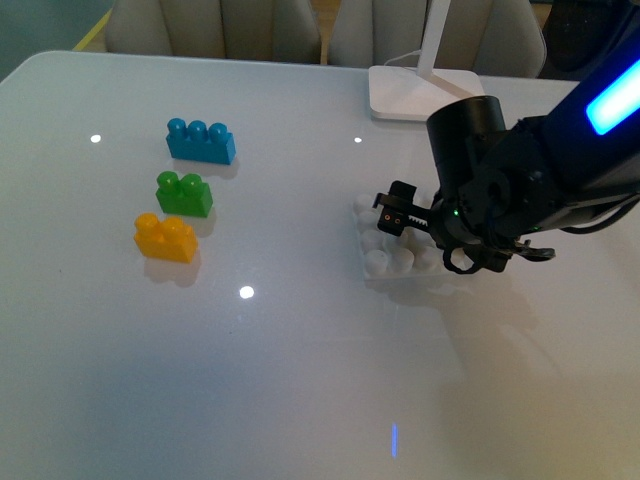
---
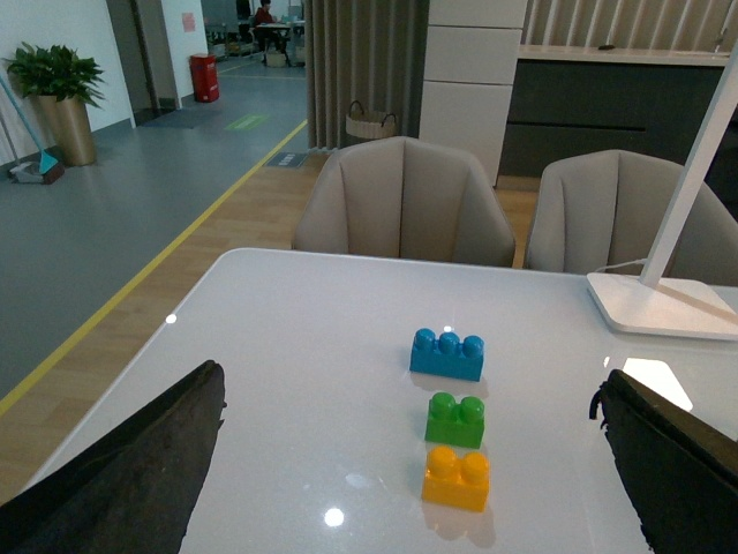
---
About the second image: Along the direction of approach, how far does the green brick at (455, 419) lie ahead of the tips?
28 centimetres.
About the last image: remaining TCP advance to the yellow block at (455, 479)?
21 centimetres.
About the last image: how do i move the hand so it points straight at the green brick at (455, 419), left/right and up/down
Right by 9 centimetres and down by 31 centimetres.
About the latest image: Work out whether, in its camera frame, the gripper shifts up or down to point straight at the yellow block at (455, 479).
Down.
